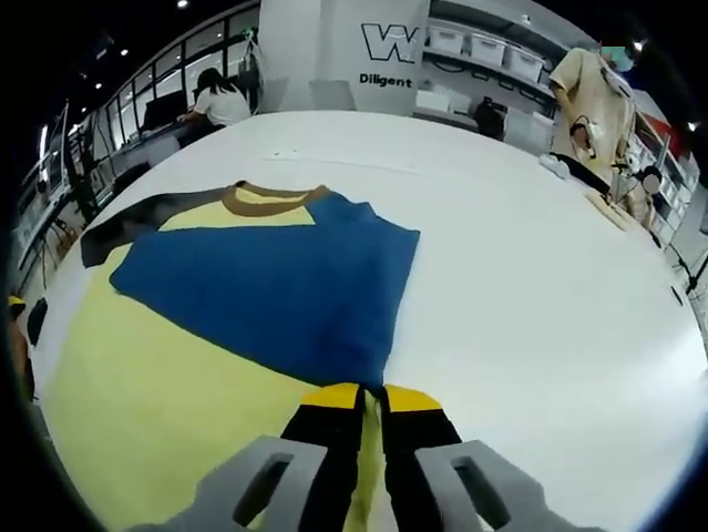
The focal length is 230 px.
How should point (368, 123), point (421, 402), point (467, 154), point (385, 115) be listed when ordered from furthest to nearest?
point (385, 115) > point (368, 123) > point (467, 154) > point (421, 402)

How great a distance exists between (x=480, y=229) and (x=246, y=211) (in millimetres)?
254

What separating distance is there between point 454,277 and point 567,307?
5.17 inches

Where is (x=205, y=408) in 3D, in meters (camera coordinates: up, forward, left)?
(-0.081, 0.097, 0.089)

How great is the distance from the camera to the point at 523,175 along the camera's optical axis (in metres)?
0.416

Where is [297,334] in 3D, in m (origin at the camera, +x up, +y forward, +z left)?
(-0.040, 0.131, 0.034)

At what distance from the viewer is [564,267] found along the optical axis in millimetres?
195

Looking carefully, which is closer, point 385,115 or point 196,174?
point 196,174

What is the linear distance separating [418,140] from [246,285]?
51.2 cm

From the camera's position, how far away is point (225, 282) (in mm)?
155

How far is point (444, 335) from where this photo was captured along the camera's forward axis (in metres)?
0.142

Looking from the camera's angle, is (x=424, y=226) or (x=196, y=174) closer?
(x=424, y=226)

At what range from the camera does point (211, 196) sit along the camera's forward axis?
0.255 metres

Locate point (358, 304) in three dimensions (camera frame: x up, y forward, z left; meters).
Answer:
(-0.024, 0.145, -0.003)

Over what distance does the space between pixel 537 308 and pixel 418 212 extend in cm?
15.9

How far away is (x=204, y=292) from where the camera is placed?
0.489 ft

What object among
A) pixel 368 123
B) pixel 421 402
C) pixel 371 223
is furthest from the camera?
pixel 368 123

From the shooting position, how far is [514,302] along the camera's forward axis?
0.526ft

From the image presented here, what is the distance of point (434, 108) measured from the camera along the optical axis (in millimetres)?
1475

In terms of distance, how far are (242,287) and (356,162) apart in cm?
27.5

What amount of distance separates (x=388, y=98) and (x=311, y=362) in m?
2.579

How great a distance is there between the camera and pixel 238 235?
0.191 meters

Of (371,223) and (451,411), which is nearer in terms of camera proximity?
(451,411)
